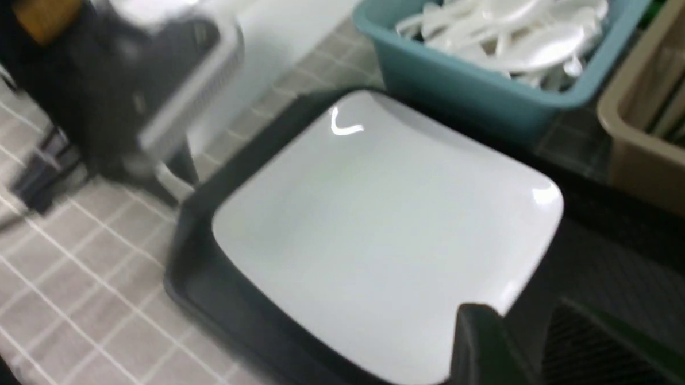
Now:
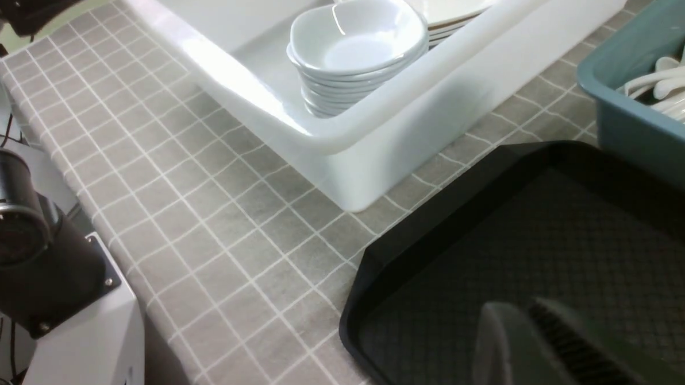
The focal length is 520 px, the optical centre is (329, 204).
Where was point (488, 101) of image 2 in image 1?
[289, 56]
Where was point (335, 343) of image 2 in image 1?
[161, 296]
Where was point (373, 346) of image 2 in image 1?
[200, 291]
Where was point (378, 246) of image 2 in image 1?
[195, 198]
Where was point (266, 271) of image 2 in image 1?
[85, 242]
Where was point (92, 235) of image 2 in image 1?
out of view
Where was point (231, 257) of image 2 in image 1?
[44, 234]
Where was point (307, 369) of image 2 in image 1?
[134, 326]
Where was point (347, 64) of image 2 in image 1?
hidden
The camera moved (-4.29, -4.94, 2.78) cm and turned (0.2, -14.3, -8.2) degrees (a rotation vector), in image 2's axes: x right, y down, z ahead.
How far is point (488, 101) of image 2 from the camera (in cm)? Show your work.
Same point in image 1: (289, 56)
Lens distortion: small
Corrected for the turn = (289, 56) rotated by (-0.2, 14.3, 8.2) degrees = (441, 61)
Shift in x = 441 - 488 = -47 px
Pixels from centre = 441 - 329 = 112 px
Depth = (focal length × move right - pixels from centre × move ahead) / shift = (520 × (-4.29) - 112 × 2.78) / (-47) = (-2230.8 - 311.36) / (-47) = -2542.16 / (-47) = 54.1 cm
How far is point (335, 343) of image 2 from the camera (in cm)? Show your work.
Same point in image 1: (161, 296)
Lens distortion: small
Corrected for the turn = (161, 296) rotated by (-0.2, 14.3, 8.2) degrees = (285, 279)
Shift in y = 279 - 343 = -64 px
Pixels from centre = 279 - 204 = 75 px
Depth = (focal length × move down - pixels from centre × move ahead) / shift = (520 × (-4.94) - 75 × 2.78) / (-64) = (-2568.8 - 208.5) / (-64) = -2777.3 / (-64) = 43.4 cm
